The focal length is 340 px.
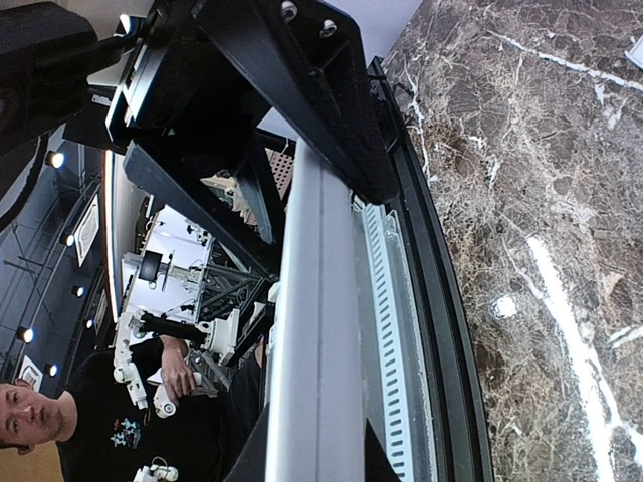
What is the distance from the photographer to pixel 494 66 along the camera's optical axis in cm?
30.5

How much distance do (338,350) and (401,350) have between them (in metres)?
0.302

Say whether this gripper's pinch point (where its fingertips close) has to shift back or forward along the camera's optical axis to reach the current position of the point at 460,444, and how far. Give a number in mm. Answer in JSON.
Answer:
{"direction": "back", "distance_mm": 21}

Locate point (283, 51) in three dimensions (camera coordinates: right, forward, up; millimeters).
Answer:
(-7, 80, 49)

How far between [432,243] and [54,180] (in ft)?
16.983

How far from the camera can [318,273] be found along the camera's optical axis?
7.1 cm

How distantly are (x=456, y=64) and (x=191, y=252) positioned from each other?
146.21 inches

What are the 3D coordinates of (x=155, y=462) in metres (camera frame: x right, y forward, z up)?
(-0.037, 0.065, -0.052)

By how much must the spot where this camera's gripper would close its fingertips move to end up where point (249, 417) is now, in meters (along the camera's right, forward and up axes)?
(-0.155, 0.679, -0.384)

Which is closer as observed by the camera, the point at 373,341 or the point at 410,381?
the point at 410,381

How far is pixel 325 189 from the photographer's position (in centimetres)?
8.9

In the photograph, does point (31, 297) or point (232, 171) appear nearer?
point (232, 171)

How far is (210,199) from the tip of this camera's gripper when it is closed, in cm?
8.4

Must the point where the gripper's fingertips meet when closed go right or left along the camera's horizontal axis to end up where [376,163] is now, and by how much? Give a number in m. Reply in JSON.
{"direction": "right", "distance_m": 0.018}

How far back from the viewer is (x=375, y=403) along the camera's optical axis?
0.344 m

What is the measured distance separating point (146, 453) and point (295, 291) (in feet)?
0.169

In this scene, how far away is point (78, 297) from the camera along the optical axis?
4.366 meters

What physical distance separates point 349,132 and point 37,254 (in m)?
5.119

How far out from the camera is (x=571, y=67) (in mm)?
209

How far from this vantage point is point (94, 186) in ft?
15.138

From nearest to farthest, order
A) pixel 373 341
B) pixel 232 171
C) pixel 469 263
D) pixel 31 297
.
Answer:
pixel 232 171 → pixel 469 263 → pixel 373 341 → pixel 31 297

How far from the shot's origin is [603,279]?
163 millimetres

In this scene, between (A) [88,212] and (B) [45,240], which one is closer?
(B) [45,240]

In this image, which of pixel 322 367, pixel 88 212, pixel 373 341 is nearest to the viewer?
pixel 322 367

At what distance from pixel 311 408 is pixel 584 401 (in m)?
0.205

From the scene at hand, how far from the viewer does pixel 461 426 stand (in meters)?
0.074

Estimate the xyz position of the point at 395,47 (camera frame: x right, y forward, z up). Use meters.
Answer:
(0.156, 0.564, 0.364)
